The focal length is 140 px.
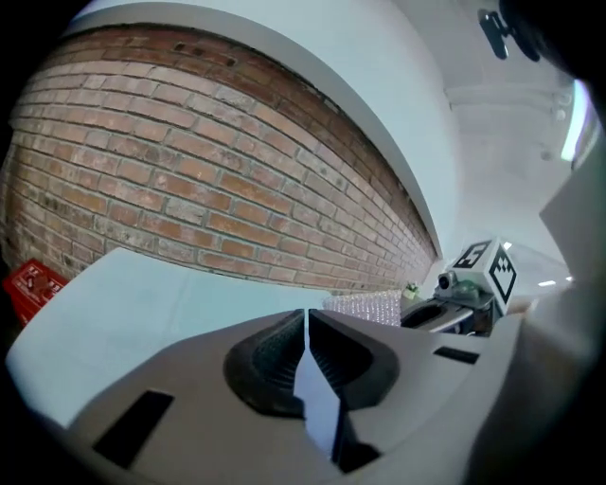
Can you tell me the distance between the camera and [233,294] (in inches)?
13.84

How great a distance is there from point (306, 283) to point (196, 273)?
41.5cm

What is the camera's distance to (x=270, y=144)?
36.9 centimetres

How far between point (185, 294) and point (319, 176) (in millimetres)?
526

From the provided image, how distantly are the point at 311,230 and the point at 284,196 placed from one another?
0.540ft

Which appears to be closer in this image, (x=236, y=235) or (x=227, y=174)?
(x=227, y=174)

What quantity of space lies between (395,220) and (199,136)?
1022 millimetres

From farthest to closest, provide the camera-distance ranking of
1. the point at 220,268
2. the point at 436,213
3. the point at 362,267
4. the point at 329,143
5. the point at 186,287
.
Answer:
the point at 436,213 > the point at 362,267 > the point at 329,143 > the point at 220,268 > the point at 186,287

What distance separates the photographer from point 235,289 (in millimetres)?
374

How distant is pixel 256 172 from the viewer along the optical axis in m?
0.378

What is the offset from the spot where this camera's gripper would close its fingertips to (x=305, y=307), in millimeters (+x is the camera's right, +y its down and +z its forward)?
(-3, 161, 328)

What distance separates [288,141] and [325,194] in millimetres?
223

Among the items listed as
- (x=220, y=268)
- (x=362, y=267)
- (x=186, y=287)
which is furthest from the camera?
(x=362, y=267)

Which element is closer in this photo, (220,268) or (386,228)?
(220,268)

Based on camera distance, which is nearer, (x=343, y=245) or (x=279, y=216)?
(x=279, y=216)

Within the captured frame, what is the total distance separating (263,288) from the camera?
1.470 ft

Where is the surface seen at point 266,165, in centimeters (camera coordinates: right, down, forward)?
(-11.0, -22.5, 38.4)

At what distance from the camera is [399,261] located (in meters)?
1.026

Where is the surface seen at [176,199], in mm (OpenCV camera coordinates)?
(-337, -111, 296)

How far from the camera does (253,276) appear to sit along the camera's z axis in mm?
470

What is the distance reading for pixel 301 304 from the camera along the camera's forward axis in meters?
0.449

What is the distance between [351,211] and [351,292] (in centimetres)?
47.9

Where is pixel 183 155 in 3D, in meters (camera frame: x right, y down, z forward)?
(-0.312, -0.222, 0.270)

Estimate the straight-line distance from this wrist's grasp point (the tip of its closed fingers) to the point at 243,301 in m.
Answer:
0.304

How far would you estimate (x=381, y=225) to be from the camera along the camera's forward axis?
0.746 metres

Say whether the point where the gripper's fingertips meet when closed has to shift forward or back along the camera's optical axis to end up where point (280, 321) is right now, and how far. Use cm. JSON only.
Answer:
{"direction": "back", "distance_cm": 2.8}

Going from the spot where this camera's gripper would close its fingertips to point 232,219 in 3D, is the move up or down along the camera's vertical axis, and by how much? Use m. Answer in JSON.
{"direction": "up", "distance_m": 0.118}
